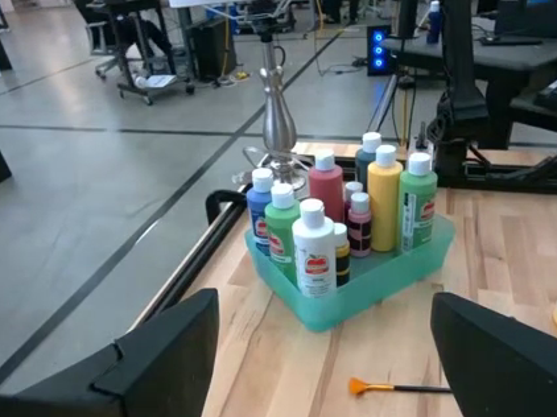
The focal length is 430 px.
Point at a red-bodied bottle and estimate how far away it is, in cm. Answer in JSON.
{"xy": [326, 172], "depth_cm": 56.3}
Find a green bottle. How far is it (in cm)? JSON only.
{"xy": [417, 190], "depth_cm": 52.1}
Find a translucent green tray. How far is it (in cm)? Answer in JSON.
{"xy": [384, 271], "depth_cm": 49.5}
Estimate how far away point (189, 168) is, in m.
2.47
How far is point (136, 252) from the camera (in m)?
1.93
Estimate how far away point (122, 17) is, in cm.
324.4
